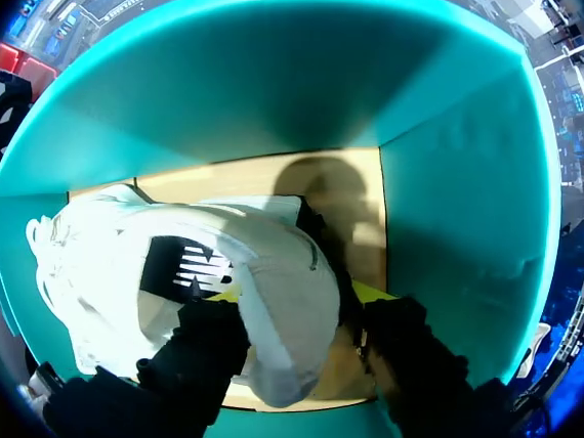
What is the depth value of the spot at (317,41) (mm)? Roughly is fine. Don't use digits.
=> Thirty-seven millimetres
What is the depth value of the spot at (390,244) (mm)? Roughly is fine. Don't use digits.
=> One hundred fifty-four millimetres
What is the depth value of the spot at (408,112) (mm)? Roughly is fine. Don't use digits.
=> Seventy-nine millimetres
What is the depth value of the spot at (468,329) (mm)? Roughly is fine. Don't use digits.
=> Sixty-three millimetres
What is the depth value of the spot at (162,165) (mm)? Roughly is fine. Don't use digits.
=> One hundred thirty-four millimetres
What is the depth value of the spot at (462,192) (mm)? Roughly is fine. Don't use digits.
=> Sixty-nine millimetres
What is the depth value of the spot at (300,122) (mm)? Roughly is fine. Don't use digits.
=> Ninety-two millimetres
